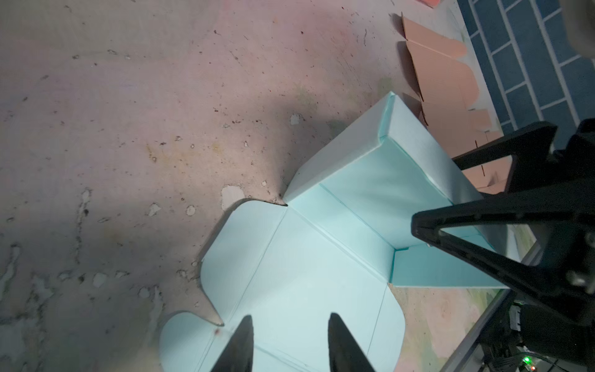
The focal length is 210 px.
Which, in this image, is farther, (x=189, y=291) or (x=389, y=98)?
(x=189, y=291)

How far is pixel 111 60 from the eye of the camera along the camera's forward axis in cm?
15.1

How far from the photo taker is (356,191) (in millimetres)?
176

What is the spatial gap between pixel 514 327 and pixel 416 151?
0.386 m

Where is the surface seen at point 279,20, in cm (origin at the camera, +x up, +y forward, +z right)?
(18.7, 22.9, -1.2)

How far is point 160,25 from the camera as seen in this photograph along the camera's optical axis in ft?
0.561

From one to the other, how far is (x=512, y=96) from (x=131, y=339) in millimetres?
795

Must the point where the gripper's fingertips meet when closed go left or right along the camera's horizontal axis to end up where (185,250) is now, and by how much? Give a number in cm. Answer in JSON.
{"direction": "left", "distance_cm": 7.4}

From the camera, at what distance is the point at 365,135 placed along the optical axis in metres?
0.119

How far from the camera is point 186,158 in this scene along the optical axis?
162mm

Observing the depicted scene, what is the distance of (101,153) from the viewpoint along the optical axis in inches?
5.48

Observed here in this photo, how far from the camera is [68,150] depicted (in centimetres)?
13.2

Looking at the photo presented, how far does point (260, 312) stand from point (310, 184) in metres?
0.102

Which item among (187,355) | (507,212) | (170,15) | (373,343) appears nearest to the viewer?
(507,212)

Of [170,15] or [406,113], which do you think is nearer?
[406,113]

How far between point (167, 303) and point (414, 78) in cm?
42.8

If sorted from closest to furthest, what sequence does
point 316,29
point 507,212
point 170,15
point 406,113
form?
point 507,212
point 406,113
point 170,15
point 316,29

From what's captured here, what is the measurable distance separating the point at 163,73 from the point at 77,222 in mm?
117

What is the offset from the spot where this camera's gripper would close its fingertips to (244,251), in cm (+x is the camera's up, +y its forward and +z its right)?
(1.5, 7.5, -3.5)

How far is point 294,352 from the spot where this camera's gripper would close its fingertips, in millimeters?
102

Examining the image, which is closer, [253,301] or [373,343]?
[253,301]

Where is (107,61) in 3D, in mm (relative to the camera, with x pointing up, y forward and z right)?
(95, 150, -130)

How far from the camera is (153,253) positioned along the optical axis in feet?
0.467

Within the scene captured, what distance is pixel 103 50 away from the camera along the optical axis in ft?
0.493

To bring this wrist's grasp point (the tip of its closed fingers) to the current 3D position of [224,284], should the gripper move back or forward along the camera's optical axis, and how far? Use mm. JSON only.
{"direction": "forward", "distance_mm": 64}

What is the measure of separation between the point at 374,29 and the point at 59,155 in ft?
1.268

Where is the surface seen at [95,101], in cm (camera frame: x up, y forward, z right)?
(6.5, 14.3, -13.2)
